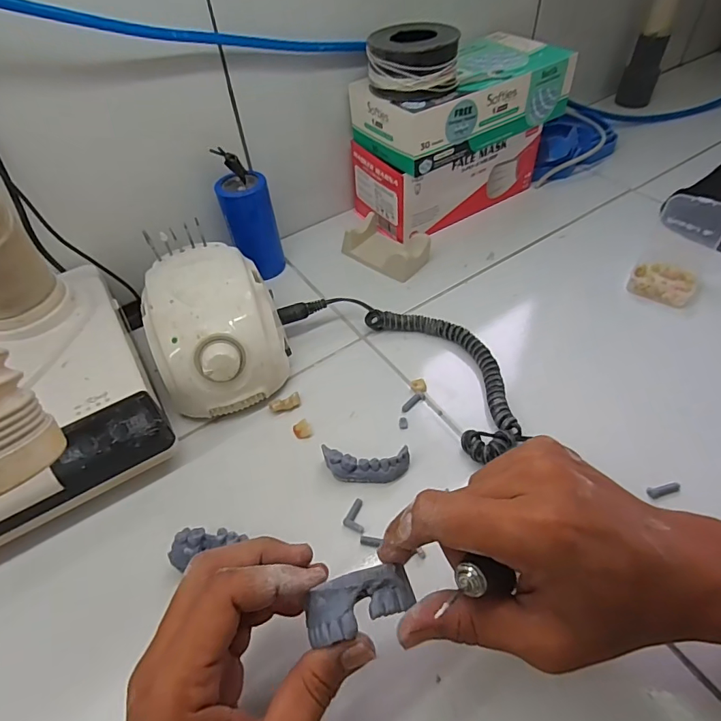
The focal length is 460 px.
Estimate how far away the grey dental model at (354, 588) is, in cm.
22.8
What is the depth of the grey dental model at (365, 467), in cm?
34.5
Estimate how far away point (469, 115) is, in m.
0.460
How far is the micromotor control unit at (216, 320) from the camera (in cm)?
40.9
